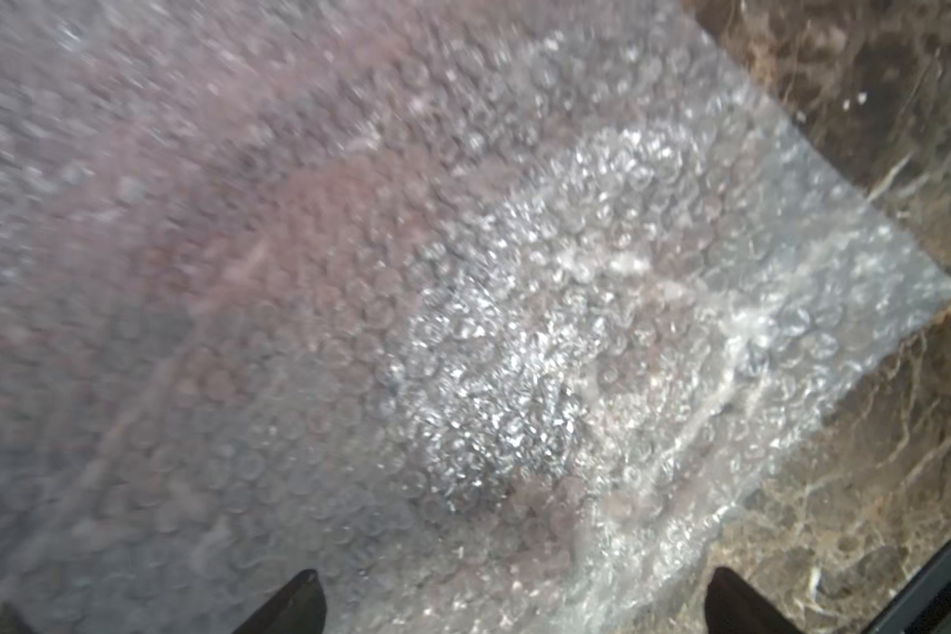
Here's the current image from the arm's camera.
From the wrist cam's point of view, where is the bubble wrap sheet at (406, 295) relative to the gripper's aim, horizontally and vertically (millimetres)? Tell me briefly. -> Just 39 mm to the left and 38 mm up.
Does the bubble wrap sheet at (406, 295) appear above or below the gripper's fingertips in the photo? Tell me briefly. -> The bubble wrap sheet at (406, 295) appears above the gripper's fingertips in the photo.
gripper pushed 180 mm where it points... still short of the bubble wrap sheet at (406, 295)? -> no
